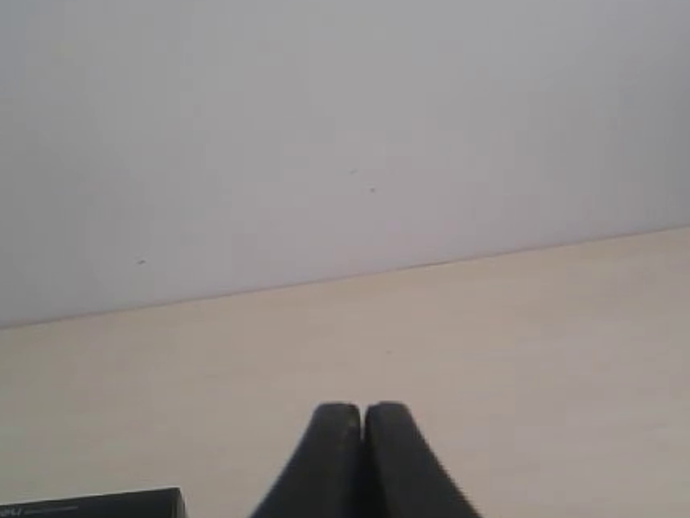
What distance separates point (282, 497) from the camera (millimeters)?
89 mm.
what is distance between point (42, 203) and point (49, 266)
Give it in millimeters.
58 mm.
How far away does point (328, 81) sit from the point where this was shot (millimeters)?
646 mm.
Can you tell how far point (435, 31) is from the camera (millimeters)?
636 mm.
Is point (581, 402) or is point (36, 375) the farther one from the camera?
Point (36, 375).
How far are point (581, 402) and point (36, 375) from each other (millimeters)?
411 mm.
